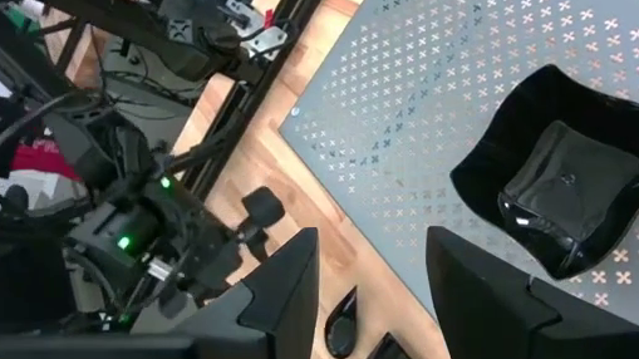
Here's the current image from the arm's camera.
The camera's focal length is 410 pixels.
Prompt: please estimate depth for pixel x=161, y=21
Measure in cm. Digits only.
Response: 57.7

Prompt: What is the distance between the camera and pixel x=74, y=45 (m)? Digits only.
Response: 1.567

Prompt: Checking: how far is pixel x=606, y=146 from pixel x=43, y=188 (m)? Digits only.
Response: 3.180

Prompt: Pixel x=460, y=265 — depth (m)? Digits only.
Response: 0.082

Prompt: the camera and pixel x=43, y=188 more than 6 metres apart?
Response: No

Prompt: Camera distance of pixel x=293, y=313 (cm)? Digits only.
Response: 7.0

